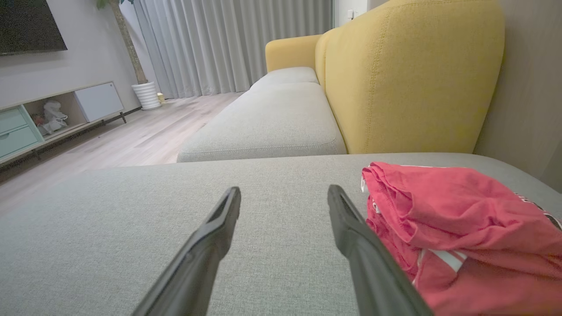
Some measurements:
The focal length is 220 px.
Along the viewing direction, how far away is the white planter at pixel (146, 94), in m? Tell me briefly.

Around 3.127 meters.

How far from the camera would you say the low cabinet at pixel (57, 114) is, in m? Answer in a sentence.

It's 2.026 meters away.

Where along the depth axis is the garment at pixel (456, 228), counting from the camera, in m? Tell me briefly.

0.172 meters from the camera.

which one closer to camera, the spot at pixel (377, 165) or the spot at pixel (177, 179)? Answer in a sentence.

It looks like the spot at pixel (377, 165) is nearer.

Tell me how far into the scene the spot at pixel (232, 165) sits, measured from the camera. Report lengths in m. Tell me briefly.

Roughly 0.481 meters from the viewpoint.

Tell me the distance between the camera and the spot at pixel (122, 81). Report lengths in m. Tell me briefly.

Somewhere near 2.934 meters.

How far back from the lens is the spot at pixel (415, 89), in m? Answer in a sentence.

It's 0.483 meters away.

I'd like the distance from the camera to the spot at pixel (54, 286). Report lengths in m. Answer in a sentence.

The camera is 0.253 meters from the spot at pixel (54, 286).

